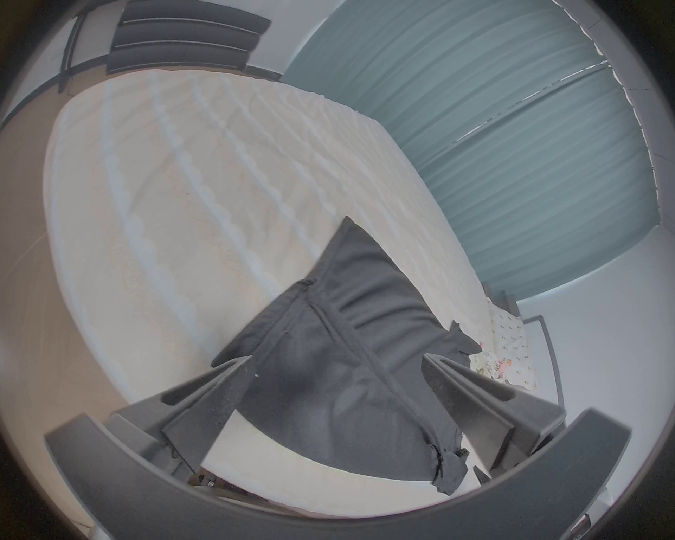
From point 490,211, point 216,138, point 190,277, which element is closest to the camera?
point 190,277

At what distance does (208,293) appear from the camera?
132 mm

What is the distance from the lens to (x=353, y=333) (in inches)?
8.15

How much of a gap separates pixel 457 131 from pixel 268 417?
69.50 inches

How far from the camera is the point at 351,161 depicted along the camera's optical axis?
0.403 meters

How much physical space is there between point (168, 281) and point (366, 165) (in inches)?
19.91

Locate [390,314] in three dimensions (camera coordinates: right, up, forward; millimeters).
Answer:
(84, -69, 277)

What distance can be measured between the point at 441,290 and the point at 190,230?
565 mm

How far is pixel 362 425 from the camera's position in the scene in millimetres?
166

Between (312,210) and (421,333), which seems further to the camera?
(421,333)

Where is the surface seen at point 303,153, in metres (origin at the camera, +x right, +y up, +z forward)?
(-0.060, 0.210, 0.292)

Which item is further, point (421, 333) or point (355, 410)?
point (421, 333)

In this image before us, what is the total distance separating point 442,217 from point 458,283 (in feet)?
1.827

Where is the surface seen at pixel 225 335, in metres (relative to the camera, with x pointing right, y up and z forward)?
(-0.090, -0.054, 0.130)

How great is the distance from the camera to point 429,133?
1124 mm

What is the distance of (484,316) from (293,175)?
4.128 ft

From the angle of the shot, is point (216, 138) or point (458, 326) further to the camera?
point (458, 326)

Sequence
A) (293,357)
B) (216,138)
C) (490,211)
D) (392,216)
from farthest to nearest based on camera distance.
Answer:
(490,211), (392,216), (216,138), (293,357)

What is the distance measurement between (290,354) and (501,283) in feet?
6.980

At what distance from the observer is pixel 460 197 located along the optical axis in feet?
4.154

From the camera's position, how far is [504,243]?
1247 millimetres

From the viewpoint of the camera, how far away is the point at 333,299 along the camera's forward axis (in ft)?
0.690

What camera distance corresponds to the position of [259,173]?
211mm
